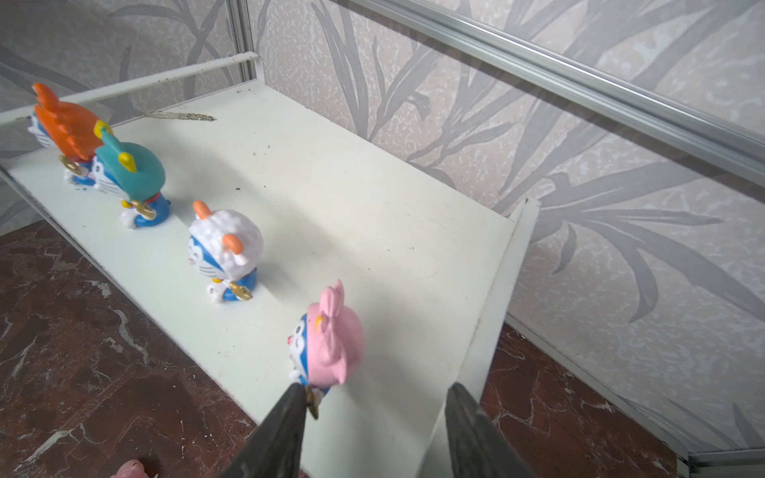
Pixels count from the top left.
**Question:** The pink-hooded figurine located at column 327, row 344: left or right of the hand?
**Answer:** Left!

